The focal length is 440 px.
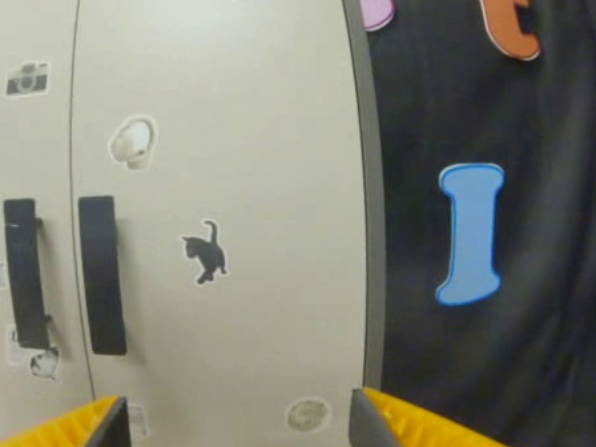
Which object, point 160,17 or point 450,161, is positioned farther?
point 450,161

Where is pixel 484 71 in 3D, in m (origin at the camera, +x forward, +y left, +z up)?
(0.742, -0.384, 0.338)

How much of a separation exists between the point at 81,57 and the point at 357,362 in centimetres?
39.2

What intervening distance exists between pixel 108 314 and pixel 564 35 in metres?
1.059

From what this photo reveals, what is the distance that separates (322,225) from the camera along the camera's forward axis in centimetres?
34.6

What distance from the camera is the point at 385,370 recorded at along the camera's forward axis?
78.6 cm

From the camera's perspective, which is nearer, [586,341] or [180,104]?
[180,104]

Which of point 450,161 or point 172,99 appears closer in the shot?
point 172,99

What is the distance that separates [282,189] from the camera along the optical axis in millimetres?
341

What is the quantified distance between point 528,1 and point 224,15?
2.694ft

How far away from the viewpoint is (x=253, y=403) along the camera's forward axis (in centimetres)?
34.9

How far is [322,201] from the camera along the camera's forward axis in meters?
0.345

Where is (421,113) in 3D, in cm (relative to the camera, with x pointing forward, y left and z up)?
(74.0, -23.2, 22.6)

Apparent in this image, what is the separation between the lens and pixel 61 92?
0.313 meters

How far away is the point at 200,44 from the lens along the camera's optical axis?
12.85 inches

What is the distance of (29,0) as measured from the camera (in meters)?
0.301

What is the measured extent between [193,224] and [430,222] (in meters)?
0.534

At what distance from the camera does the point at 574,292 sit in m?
0.772

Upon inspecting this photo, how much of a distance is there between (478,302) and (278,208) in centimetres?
59.6

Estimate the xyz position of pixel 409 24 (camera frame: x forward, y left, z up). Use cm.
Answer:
(72.7, -23.0, 43.4)

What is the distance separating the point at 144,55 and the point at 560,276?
2.836 ft
